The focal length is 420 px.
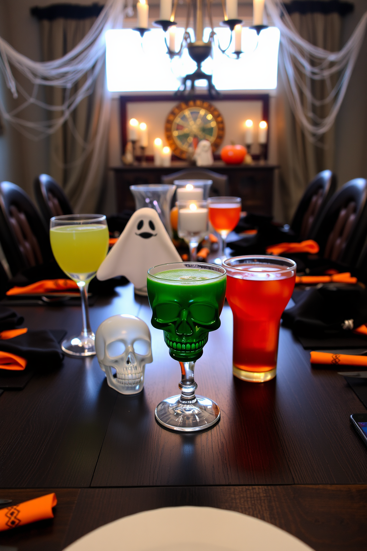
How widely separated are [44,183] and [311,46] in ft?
8.42

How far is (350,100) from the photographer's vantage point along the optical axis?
175 inches

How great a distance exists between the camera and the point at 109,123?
4.61 metres

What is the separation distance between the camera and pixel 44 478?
1.47ft

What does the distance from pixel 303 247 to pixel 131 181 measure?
122 inches

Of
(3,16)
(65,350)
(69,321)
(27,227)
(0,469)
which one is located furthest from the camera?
(3,16)

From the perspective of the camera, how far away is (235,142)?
469cm

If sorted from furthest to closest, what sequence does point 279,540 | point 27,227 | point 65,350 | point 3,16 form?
point 3,16 → point 27,227 → point 65,350 → point 279,540

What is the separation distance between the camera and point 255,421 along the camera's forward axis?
543mm

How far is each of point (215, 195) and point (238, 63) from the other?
7.12 ft

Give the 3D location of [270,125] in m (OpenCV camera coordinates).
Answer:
(0.96, -1.66, 4.67)

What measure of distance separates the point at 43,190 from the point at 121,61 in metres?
3.11

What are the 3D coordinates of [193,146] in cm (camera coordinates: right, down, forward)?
(10, -136, 446)

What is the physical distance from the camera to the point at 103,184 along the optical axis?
15.3 feet

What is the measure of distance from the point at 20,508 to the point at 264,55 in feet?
15.9

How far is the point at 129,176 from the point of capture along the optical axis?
4219 mm

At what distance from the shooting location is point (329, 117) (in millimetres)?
4309

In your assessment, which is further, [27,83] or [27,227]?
[27,83]

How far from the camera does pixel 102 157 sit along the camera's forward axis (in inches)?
177

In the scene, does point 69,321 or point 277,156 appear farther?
point 277,156

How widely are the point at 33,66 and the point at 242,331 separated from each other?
306 cm

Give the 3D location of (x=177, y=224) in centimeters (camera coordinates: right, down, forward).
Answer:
(-2, -17, 143)

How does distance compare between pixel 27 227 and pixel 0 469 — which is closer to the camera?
pixel 0 469
